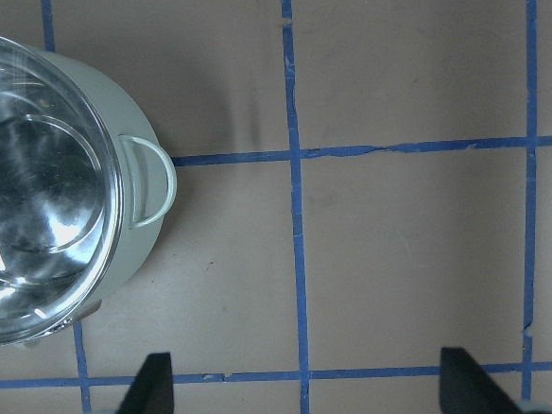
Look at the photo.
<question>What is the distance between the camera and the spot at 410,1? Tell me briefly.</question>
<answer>Depth: 425 mm.</answer>
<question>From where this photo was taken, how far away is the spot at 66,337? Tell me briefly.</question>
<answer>Estimated at 477 mm.</answer>
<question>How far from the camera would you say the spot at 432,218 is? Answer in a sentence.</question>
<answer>The camera is 449 mm from the spot at 432,218.</answer>
